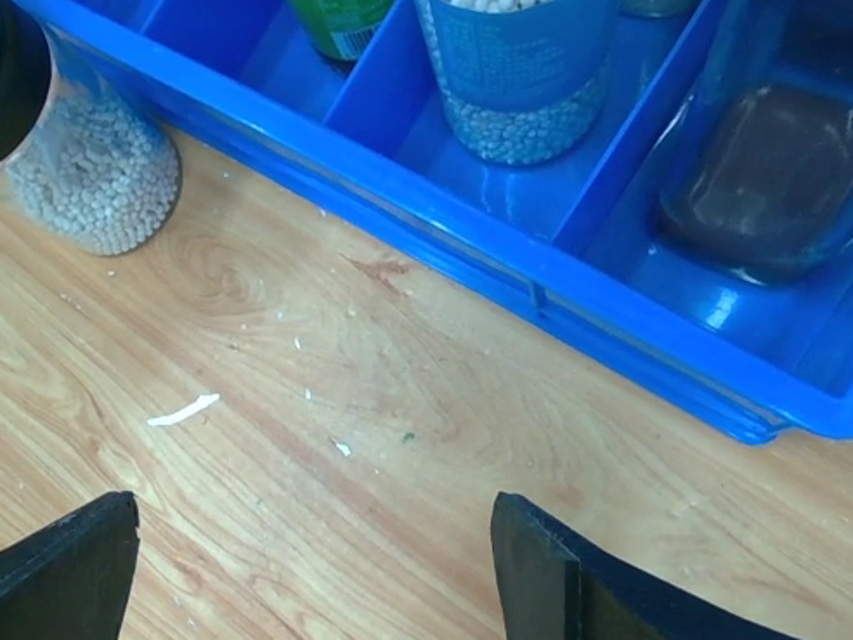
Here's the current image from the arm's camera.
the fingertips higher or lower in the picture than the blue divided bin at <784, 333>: lower
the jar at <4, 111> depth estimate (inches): 9.2
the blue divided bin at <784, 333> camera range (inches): 9.7
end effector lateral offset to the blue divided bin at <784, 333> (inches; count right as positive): 6.0
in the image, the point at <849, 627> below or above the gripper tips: below
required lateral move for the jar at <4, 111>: left
